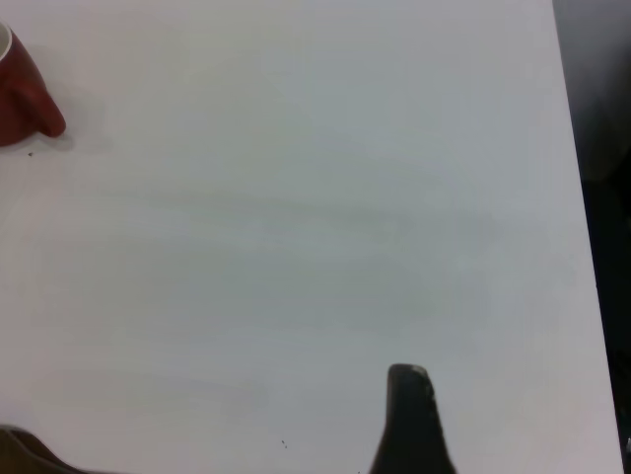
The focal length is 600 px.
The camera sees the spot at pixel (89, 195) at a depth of 0.548 meters.
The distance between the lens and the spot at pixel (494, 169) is 0.583 meters.
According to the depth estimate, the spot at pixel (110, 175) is 0.559 meters from the camera.
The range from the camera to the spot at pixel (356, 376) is 0.478 meters.
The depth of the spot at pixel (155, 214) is 0.541 meters.
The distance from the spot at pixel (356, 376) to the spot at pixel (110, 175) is 0.290 meters.
